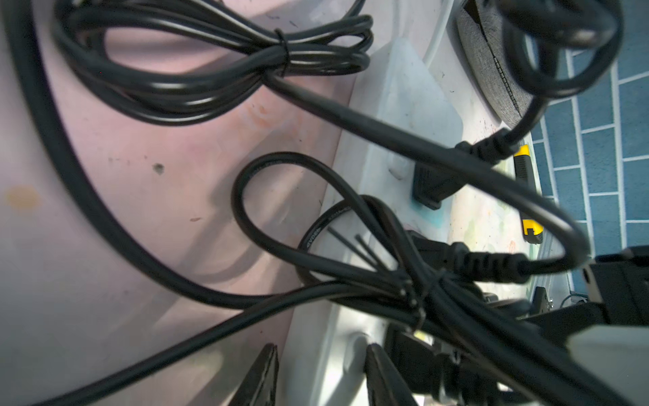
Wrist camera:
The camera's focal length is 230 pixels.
Aligning the TCP with the white power strip requires a shift to the right.
The fingertips would come level with the white power strip after a forward move of 6.4 cm.
